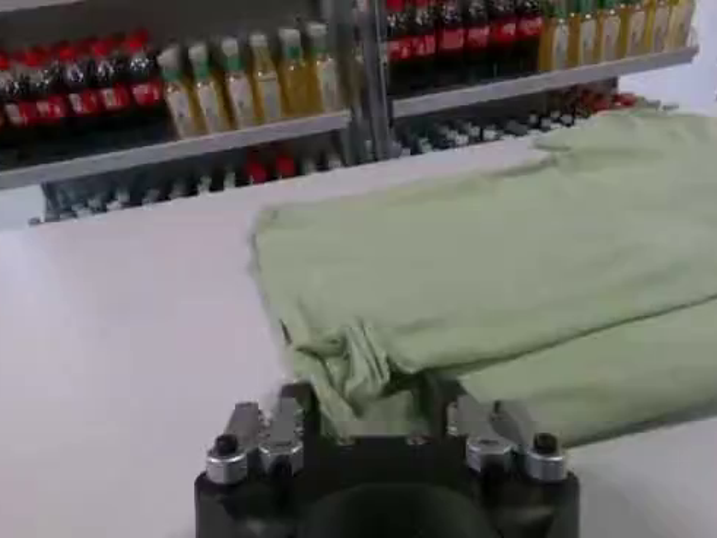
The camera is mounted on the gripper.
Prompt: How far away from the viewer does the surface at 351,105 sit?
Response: 1.198 m

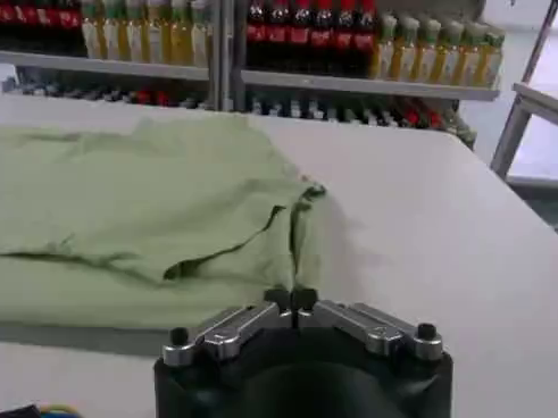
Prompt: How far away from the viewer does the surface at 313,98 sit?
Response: 1.521 m

